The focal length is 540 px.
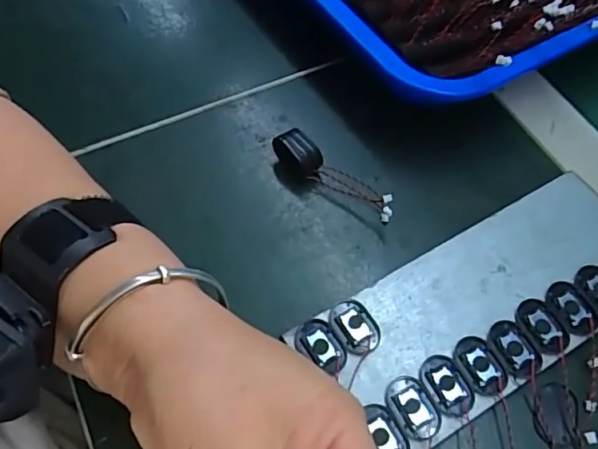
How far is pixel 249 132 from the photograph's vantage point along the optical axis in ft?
1.103

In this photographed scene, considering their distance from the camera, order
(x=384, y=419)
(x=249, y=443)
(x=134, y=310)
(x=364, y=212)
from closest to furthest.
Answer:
(x=249, y=443)
(x=134, y=310)
(x=384, y=419)
(x=364, y=212)

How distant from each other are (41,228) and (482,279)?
21.2 centimetres

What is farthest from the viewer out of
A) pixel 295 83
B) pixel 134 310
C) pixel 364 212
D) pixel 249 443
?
pixel 295 83

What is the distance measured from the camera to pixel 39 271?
0.687ft

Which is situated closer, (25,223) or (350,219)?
(25,223)

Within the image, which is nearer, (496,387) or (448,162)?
(496,387)

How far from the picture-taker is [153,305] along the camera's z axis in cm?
19.9

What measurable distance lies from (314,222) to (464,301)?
0.091 meters

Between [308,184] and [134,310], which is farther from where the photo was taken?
[308,184]

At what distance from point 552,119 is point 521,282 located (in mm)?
122

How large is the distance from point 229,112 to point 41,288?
0.574ft

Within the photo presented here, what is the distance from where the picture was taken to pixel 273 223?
1.004 ft

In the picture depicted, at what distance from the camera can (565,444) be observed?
9.79 inches

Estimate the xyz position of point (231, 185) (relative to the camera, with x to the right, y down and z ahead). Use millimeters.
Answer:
(-40, -23, 318)

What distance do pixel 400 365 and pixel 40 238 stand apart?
0.557 ft

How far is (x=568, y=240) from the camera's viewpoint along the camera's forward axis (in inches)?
11.62

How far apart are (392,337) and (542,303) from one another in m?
0.080

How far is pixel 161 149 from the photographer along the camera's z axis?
0.334 metres

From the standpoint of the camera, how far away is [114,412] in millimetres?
251

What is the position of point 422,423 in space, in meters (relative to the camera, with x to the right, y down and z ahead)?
(0.056, 0.090, 0.246)

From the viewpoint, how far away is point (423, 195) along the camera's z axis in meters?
0.316

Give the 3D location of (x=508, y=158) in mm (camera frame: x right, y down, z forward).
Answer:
(129, -40, 332)
